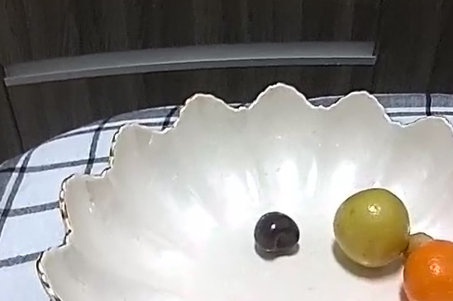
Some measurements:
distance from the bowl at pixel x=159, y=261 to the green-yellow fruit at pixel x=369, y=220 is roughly 13.5 cm
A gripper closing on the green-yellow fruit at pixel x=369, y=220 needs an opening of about 4.6 cm.
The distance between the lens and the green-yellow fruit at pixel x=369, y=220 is 29.7 cm.
